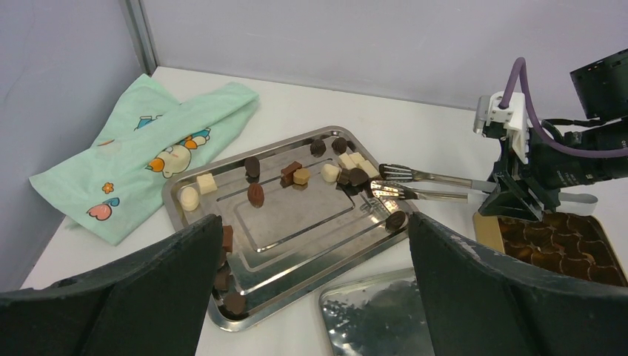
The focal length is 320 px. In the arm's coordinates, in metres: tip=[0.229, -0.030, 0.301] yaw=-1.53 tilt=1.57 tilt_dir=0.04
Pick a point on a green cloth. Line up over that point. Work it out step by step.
Green cloth: at (103, 185)
Spot straight below the gripper: (282, 353)
Gap right in the image ≈ -0.266 m
Gap up in the image ≈ 0.198 m
Image right, in the arm's axes = (cos(yaw), sin(yaw)) = (cos(-1.53), sin(-1.53)) = (0.041, -0.999)
Image up, in the arm's axes = (-sin(yaw), cos(yaw)) = (0.999, 0.041)
Move = gap right × image right + gap up × image up = -0.266 × (0.041, -0.999) + 0.198 × (0.999, 0.041) = (0.187, 0.274) m
Target = tip + move = (0.229, -0.030) + (0.187, 0.274) = (0.416, 0.244) m
Length of the move = √(0.187² + 0.274²) = 0.332 m
Lined up already (within 0.02 m)? 0.332 ≥ 0.02, so no
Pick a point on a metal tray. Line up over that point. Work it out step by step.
Metal tray: at (315, 231)
Spot straight below the gripper: (282, 353)
Gap right in the image ≈ 0.039 m
Gap up in the image ≈ 0.165 m
Image right, in the arm's axes = (cos(yaw), sin(yaw)) = (cos(-1.53), sin(-1.53)) = (0.041, -0.999)
Image up, in the arm's axes = (-sin(yaw), cos(yaw)) = (0.999, 0.041)
Move = gap right × image right + gap up × image up = 0.039 × (0.041, -0.999) + 0.165 × (0.999, 0.041) = (0.166, -0.032) m
Target = tip + move = (0.229, -0.030) + (0.166, -0.032) = (0.395, -0.062) m
Length of the move = √(0.166² + (-0.032)²) = 0.169 m
Lined up already (within 0.02 m)? 0.169 ≥ 0.02, so no
